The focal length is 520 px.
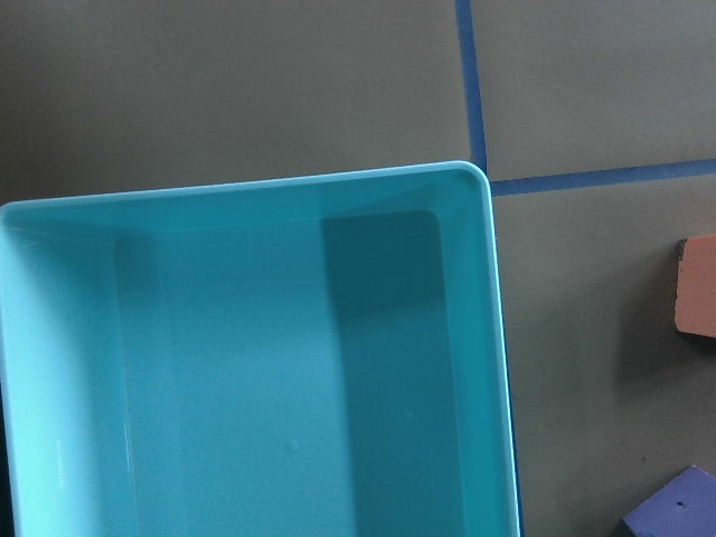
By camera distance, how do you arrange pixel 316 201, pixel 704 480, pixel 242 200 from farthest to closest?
pixel 704 480, pixel 316 201, pixel 242 200

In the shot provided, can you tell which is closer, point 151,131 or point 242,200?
point 242,200

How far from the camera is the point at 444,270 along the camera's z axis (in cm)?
34.4

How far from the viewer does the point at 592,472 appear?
346 millimetres

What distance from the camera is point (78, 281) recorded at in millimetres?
315

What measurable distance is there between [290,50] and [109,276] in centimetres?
19.3

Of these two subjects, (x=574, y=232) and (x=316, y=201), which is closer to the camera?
(x=316, y=201)

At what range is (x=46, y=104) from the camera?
0.353 m

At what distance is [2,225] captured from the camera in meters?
0.254

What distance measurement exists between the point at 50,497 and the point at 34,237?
0.464ft

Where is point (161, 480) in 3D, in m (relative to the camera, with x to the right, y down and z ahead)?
(-0.133, 0.141, 0.350)

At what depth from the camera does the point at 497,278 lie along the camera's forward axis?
247mm

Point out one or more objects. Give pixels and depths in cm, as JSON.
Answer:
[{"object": "teal tray", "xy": [487, 337], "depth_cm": 26.2}, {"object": "orange cube", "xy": [696, 285], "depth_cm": 32.4}, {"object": "purple cube", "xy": [671, 518], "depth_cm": 31.9}]

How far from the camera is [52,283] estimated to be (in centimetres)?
29.3

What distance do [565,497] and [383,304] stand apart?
0.177 meters

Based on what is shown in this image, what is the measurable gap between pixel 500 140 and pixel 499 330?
0.508ft

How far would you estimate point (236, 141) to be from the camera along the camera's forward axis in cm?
35.0

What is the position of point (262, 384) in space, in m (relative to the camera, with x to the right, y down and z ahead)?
(-0.064, 0.075, 0.348)
